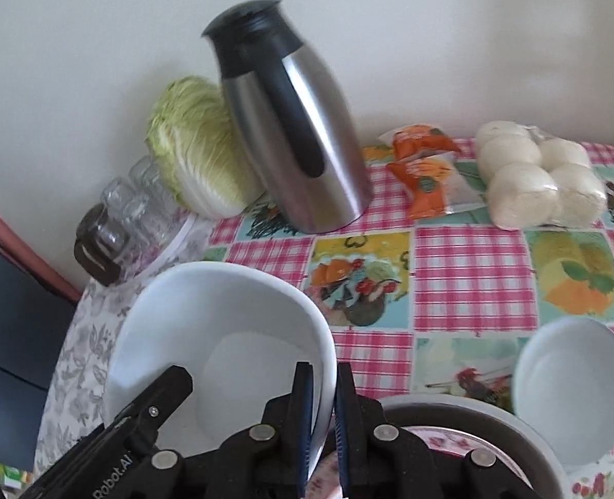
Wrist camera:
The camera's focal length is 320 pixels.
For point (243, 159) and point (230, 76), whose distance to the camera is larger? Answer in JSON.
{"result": "point (243, 159)"}

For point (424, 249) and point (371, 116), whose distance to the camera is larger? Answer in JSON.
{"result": "point (371, 116)"}

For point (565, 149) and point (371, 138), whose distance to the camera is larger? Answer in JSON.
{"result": "point (371, 138)"}

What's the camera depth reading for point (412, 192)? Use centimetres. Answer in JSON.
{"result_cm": 34.4}

